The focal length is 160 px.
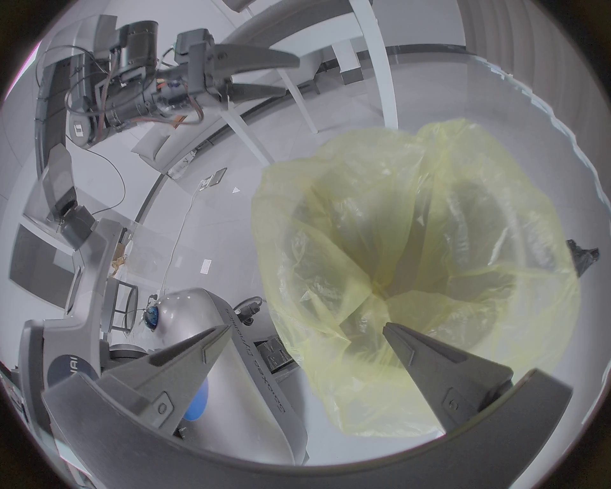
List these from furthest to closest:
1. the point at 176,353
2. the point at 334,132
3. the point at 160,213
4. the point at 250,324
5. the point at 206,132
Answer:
the point at 160,213 > the point at 206,132 > the point at 334,132 > the point at 250,324 > the point at 176,353

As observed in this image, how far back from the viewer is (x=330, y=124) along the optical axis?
66.8cm

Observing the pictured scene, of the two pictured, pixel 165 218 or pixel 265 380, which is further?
pixel 165 218

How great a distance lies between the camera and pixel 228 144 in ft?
4.061

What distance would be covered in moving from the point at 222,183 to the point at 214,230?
368 millimetres

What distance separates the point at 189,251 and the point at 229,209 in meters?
0.335

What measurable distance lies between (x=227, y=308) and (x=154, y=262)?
1.330 meters

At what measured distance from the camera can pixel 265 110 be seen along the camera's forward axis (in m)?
1.245

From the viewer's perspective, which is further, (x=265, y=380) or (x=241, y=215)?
(x=241, y=215)

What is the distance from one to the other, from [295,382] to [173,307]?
31.1 centimetres

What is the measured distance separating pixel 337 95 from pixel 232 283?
116.9cm

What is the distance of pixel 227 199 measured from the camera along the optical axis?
0.784m

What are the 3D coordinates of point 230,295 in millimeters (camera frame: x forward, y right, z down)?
(511, -249, 169)

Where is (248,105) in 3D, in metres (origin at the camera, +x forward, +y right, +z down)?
(1.009, -0.443, -1.083)

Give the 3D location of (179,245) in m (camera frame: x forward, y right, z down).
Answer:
(0.871, -0.779, 0.000)

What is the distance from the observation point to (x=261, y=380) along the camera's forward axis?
17.0 centimetres

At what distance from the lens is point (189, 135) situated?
49.12 inches

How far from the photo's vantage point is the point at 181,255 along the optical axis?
809mm

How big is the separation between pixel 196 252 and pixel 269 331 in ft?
1.919

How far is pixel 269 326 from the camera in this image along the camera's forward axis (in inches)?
16.00

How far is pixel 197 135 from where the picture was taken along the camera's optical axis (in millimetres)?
1256

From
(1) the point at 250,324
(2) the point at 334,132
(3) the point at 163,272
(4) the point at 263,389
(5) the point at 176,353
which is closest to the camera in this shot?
(5) the point at 176,353

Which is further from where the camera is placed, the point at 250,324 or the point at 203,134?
the point at 203,134
